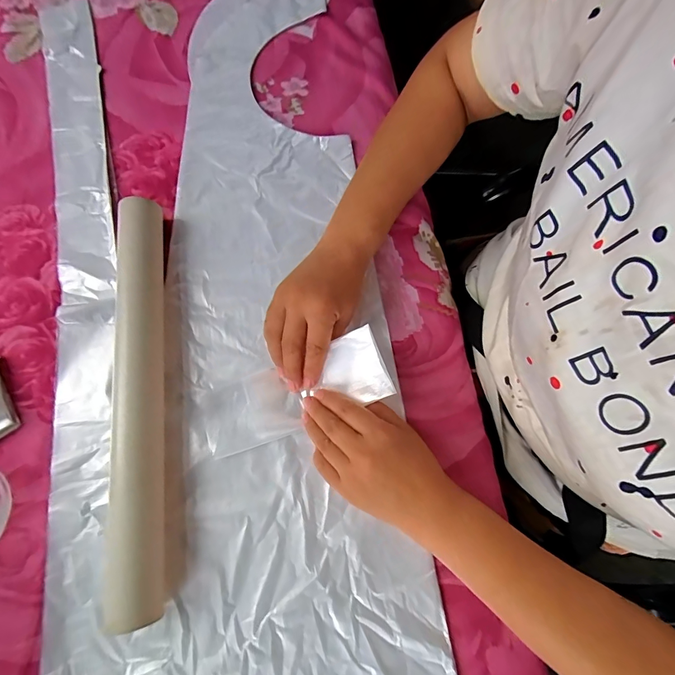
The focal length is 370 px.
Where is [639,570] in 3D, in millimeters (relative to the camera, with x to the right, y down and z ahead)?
(300, 232, 365)

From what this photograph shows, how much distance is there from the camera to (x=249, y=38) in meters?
0.461

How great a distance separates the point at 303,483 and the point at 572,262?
0.852 ft

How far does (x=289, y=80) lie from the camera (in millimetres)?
442

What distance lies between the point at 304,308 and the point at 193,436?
150 mm

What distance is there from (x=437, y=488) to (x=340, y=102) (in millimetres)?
425

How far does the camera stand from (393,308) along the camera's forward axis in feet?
1.203

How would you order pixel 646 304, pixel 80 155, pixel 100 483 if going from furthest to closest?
pixel 80 155 → pixel 100 483 → pixel 646 304

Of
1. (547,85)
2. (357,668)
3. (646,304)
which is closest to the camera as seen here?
(646,304)

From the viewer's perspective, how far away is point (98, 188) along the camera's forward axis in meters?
0.396

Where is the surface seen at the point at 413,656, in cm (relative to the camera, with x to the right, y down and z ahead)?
(5.9, 24.6, 28.1)

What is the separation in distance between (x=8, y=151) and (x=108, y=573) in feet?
1.458

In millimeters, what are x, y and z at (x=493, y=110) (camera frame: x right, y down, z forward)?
(139, -201, 335)

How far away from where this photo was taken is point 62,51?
1.452 ft

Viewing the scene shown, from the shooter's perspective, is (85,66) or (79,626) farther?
(85,66)

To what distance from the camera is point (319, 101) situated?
0.438m

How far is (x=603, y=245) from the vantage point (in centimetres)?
21.4

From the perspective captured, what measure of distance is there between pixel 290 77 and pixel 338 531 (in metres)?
0.492

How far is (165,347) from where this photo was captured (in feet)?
1.144

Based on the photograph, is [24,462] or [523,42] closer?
[523,42]

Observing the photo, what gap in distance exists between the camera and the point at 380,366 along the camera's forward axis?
0.312 meters

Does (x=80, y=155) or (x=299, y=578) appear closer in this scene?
(x=299, y=578)
